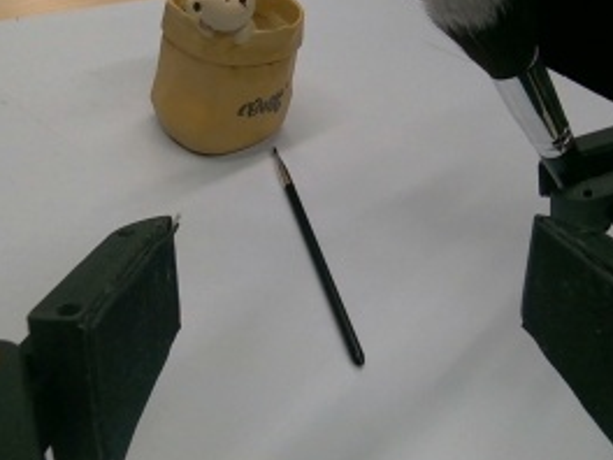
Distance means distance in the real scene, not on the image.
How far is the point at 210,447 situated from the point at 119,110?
21.8cm

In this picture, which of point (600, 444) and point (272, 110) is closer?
point (600, 444)

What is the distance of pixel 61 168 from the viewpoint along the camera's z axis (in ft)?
0.88

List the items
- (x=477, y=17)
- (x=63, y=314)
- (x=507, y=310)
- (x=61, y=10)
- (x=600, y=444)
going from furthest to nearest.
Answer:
(x=61, y=10), (x=507, y=310), (x=600, y=444), (x=477, y=17), (x=63, y=314)

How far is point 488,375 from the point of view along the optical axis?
0.23 m

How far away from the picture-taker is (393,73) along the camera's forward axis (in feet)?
1.39

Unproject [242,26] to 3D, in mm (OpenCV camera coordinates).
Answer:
(-32, -100, 246)

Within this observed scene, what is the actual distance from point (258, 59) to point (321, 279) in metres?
0.12

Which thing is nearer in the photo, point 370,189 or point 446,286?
point 446,286

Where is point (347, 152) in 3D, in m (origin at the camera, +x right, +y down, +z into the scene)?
(0.027, -0.051, 0.331)

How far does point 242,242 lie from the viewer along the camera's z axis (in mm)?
259

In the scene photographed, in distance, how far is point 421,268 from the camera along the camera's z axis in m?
0.27

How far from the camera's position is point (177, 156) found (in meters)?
0.29

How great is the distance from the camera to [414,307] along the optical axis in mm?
252

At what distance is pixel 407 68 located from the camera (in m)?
0.43

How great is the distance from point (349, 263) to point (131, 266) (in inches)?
7.47

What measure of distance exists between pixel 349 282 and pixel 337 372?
51mm

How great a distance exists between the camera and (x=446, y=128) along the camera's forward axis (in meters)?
0.38

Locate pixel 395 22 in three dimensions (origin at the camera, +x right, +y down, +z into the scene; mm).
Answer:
(90, -210, 503)

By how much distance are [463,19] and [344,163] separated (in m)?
0.20

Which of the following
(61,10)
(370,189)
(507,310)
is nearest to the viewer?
(507,310)

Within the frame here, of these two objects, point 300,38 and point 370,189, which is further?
point 370,189

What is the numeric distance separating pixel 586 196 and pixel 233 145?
7.33 inches
